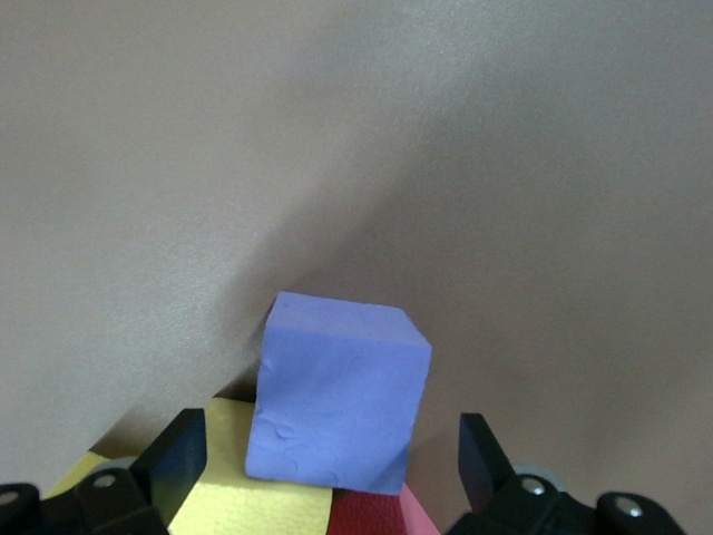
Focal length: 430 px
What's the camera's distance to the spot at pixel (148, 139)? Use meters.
0.190
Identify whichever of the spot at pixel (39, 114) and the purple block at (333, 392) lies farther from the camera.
spot at pixel (39, 114)
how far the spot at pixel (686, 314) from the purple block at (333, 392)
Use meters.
0.196
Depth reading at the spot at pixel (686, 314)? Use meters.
0.226
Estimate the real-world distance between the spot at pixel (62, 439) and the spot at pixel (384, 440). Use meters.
0.164
